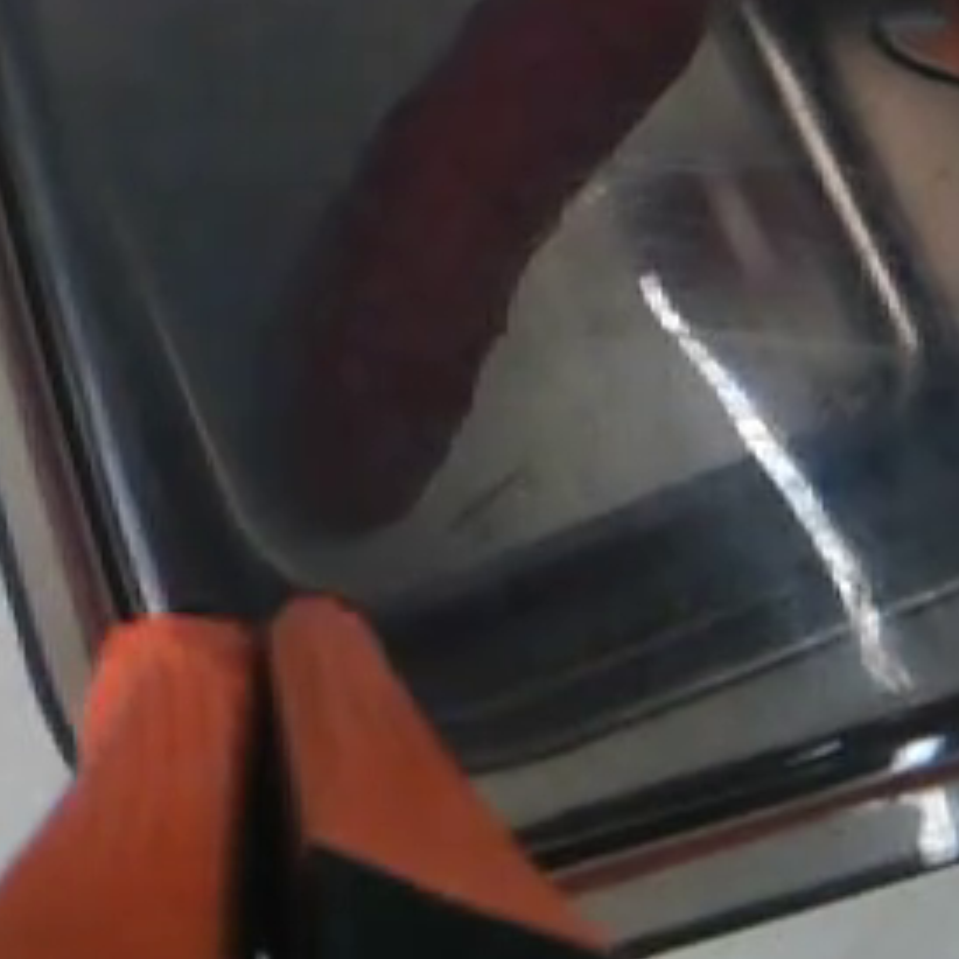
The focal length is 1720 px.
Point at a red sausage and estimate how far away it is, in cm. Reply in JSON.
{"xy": [568, 54], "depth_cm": 23.7}
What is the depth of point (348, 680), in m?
0.102
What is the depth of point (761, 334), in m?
0.246
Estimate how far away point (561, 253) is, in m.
0.246
